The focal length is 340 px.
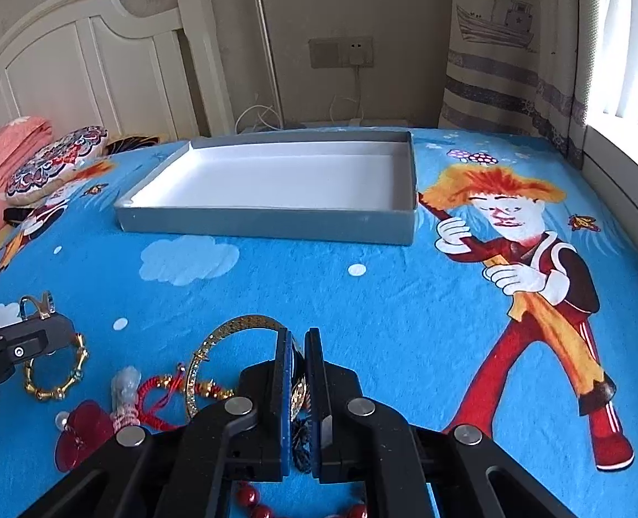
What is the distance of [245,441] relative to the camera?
0.214ft

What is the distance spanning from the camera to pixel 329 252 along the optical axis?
26.3 cm

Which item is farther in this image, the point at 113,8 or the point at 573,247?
the point at 113,8

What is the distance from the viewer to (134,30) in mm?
759

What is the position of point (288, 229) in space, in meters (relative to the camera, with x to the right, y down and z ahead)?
(-0.024, -0.024, 0.272)

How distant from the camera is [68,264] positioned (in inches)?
11.45

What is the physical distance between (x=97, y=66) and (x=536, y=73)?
1.254 m

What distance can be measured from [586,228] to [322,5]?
83.9cm

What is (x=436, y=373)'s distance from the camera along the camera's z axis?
17.6 cm

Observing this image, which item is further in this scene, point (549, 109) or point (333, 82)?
point (333, 82)

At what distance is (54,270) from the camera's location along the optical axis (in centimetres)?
28.5

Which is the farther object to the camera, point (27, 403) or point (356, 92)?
point (356, 92)

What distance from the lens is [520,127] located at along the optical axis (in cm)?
53.8

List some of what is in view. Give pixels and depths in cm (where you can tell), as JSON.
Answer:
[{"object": "bed", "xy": [403, 311], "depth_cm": 21.3}, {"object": "gold bangle", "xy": [237, 328]}]

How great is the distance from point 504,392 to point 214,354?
174 millimetres

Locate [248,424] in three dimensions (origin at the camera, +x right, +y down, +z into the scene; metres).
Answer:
(-0.015, 0.037, 0.069)

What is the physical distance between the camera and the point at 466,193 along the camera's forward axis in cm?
30.9

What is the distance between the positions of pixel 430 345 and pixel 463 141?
32.8 cm
